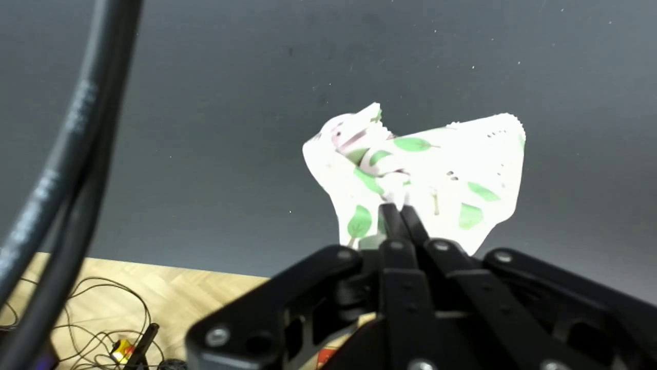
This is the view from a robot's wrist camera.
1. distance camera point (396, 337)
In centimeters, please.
Estimated at 7.7 cm.
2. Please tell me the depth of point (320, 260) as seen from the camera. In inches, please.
Roughly 4.6 in.
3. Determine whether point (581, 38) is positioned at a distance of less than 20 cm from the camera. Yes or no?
no
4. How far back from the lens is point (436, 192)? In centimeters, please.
Looks like 17.9 cm.
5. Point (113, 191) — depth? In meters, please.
It's 0.513 m away.
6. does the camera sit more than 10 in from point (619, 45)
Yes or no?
yes
